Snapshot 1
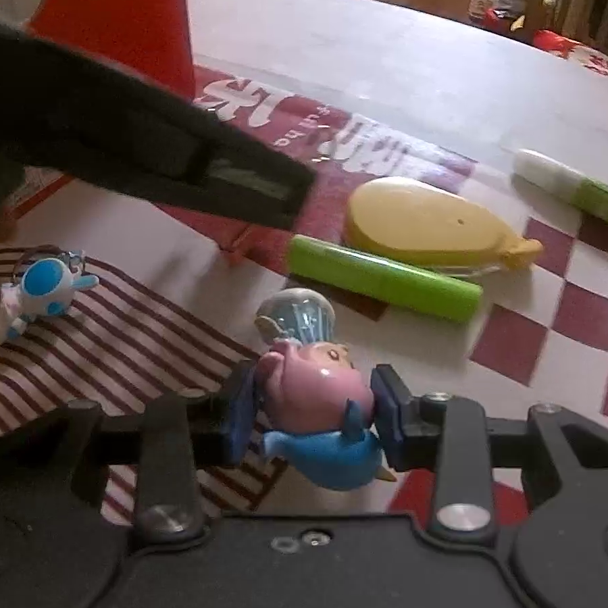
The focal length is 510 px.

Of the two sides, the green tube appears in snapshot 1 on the right.
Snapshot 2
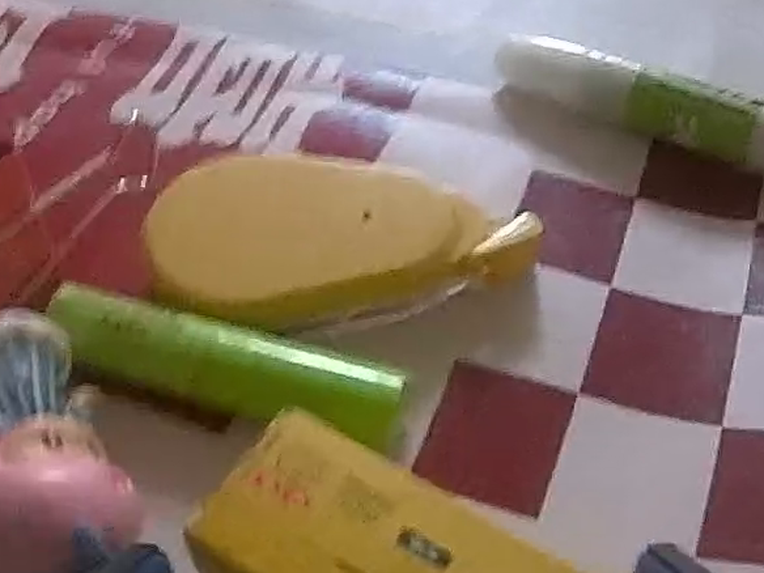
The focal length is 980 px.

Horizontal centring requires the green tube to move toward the right.
